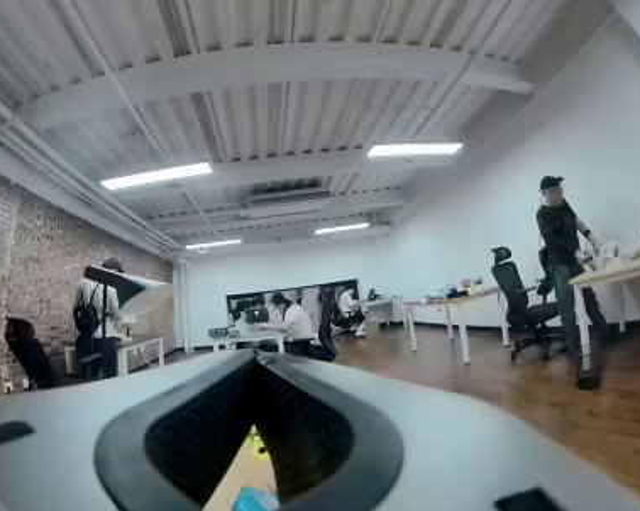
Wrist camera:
pixel column 139, row 34 vs pixel column 325, row 356, which is further away
Tell me briefly.
It's pixel column 325, row 356.

What's the distance from my viewpoint to pixel column 439, row 95? Tell me briefly.
Estimated at 258 centimetres.

Measure how far pixel column 398, row 361 and pixel column 490, row 298 are from each other. Tell me briefly.
Best guess: 168 centimetres.

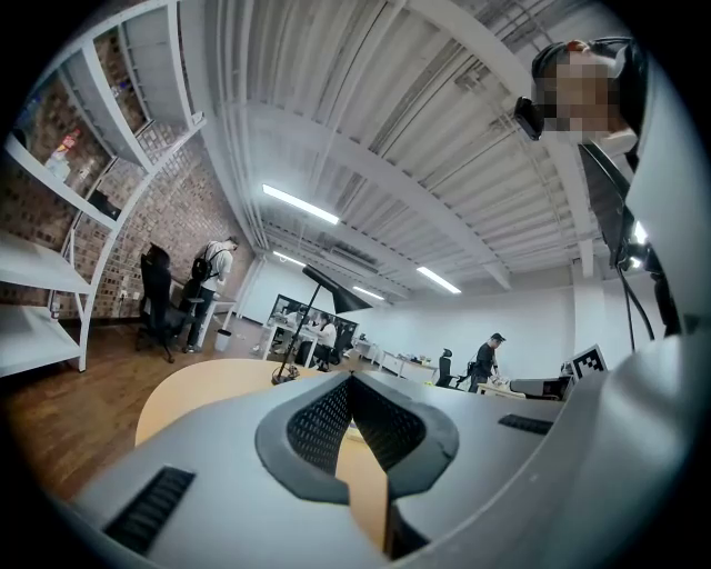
pixel column 249, row 226 vs pixel column 497, row 190, which is further away
Tell me briefly.
It's pixel column 249, row 226.

What's the distance from my viewpoint to pixel column 386, row 323? Tell me briefly.
Estimated at 606 centimetres.

Measure how far pixel column 396, row 303 and pixel column 386, row 323 are from each other. Tell me briefly.
Best guess: 83 centimetres.

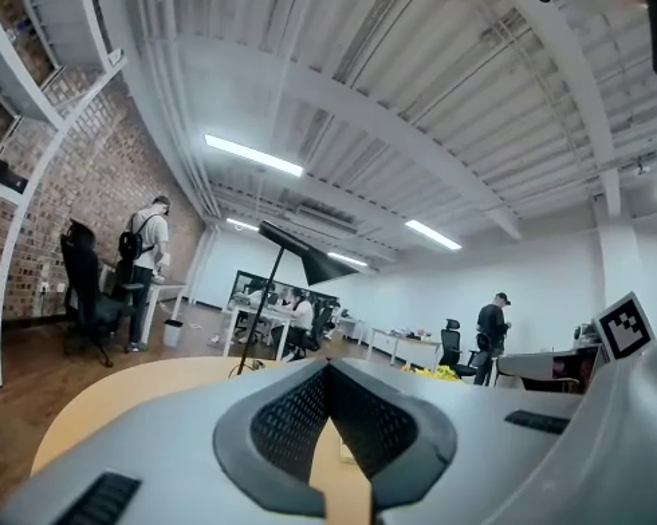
pixel column 451, row 268 vs pixel column 252, row 249, which is further away
Tell me briefly.
It's pixel column 252, row 249.

What's the distance from my viewpoint to pixel column 278, row 334? Tell me briefly.
Estimated at 272 centimetres.

Measure how far pixel column 224, row 180 and pixel column 252, row 249 are from each other. Tell me briefly.
Best guess: 207 centimetres.

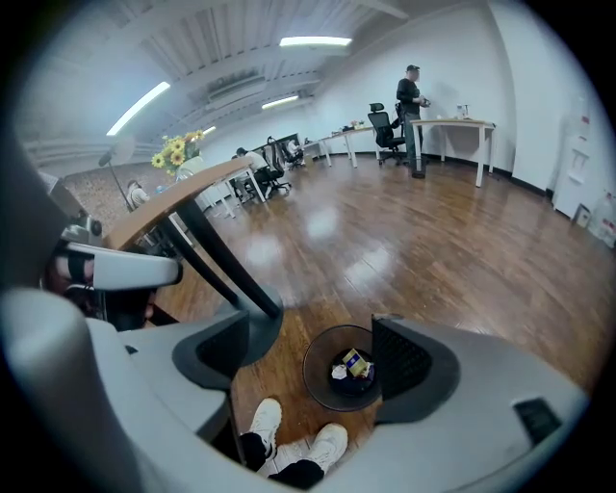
pixel column 256, row 168 vs pixel column 289, row 349, which is further away
Tell me briefly.
It's pixel column 256, row 168.

What's the distance from my viewpoint to pixel column 343, row 175? Tell me briefly.
Estimated at 245 centimetres.

Measure how far pixel column 289, row 349 and pixel column 313, row 227 are from each other. Tell me briefly.
Best guess: 102 centimetres.

